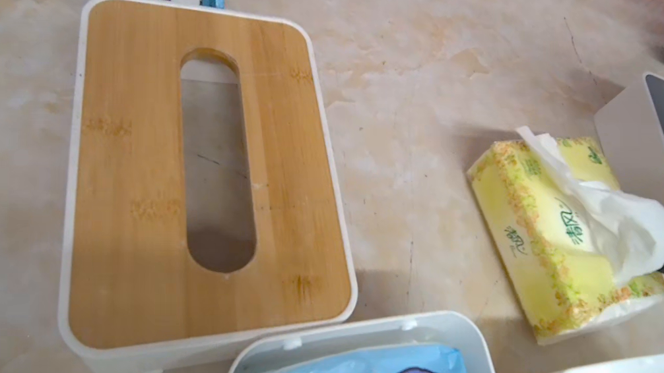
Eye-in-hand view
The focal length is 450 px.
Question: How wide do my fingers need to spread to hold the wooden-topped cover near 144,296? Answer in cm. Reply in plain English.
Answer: The wooden-topped cover near 144,296 is roughly 11.6 cm across.

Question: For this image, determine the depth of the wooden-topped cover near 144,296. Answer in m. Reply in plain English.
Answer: Along the camera's viewing axis, the wooden-topped cover near 144,296 is 0.177 m out.

